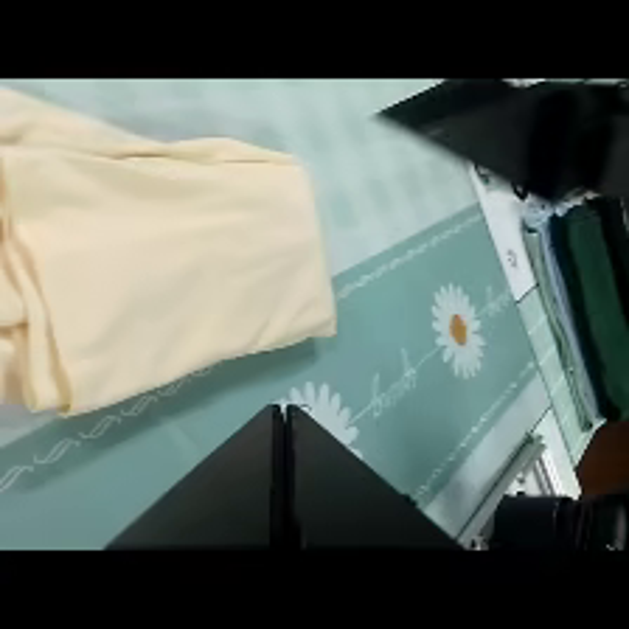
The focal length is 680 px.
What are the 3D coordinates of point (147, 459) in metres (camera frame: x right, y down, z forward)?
(-0.100, 0.092, 0.465)

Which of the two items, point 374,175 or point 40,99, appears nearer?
point 40,99

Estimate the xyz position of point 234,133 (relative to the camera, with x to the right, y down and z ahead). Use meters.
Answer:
(-0.053, -0.173, 0.607)

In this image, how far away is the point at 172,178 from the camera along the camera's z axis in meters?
0.481

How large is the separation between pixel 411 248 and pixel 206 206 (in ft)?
1.199

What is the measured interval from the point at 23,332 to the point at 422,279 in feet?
1.709

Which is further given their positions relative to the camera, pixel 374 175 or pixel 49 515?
pixel 374 175

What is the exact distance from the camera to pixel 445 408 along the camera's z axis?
76.8 centimetres

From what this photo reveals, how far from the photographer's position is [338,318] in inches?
25.94

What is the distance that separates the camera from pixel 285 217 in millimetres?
535

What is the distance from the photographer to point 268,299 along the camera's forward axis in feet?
1.662

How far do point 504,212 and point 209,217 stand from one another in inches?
26.49

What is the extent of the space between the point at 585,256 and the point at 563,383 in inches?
8.71

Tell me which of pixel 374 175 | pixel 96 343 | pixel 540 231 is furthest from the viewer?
pixel 540 231

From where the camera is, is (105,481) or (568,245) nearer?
(105,481)

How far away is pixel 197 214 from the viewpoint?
1.566 feet

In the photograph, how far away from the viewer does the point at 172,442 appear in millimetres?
483

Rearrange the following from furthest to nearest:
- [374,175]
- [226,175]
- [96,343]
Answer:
[374,175]
[226,175]
[96,343]

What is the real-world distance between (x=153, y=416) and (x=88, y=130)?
208 mm

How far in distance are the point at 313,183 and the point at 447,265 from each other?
252mm

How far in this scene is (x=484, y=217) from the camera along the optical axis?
971 millimetres

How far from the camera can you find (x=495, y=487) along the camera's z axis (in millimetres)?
801

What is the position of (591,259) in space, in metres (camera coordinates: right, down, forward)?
(0.491, -0.108, 1.112)
